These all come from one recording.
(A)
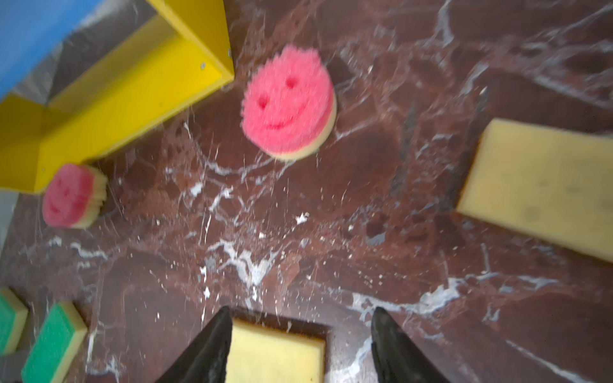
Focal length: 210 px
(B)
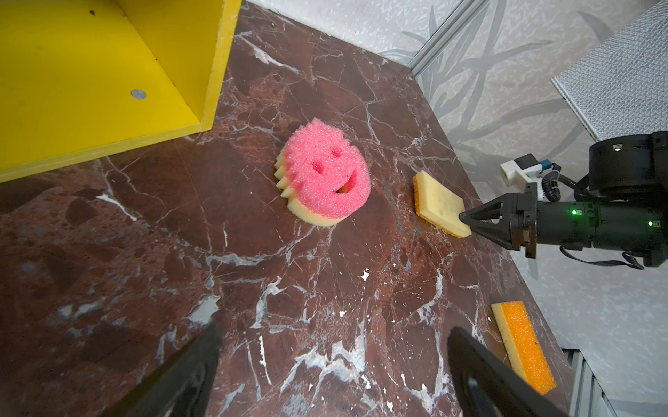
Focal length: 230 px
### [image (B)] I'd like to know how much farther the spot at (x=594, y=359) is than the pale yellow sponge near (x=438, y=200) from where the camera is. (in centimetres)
10.5 cm.

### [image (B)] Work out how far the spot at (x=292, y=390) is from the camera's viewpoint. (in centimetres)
17.8 cm.

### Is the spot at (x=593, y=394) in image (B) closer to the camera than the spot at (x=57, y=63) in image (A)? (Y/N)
Y.

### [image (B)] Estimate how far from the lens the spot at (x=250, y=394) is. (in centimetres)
16.3 cm.

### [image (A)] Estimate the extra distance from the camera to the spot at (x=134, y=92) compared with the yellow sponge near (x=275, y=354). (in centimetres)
17.4 cm.

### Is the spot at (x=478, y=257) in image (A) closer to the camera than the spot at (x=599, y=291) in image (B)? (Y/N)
Y.

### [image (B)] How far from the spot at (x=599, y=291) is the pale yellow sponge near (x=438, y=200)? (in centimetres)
40.0 cm.

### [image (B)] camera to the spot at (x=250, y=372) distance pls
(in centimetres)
16.8 cm.

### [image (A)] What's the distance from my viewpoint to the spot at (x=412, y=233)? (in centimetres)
18.8 cm.

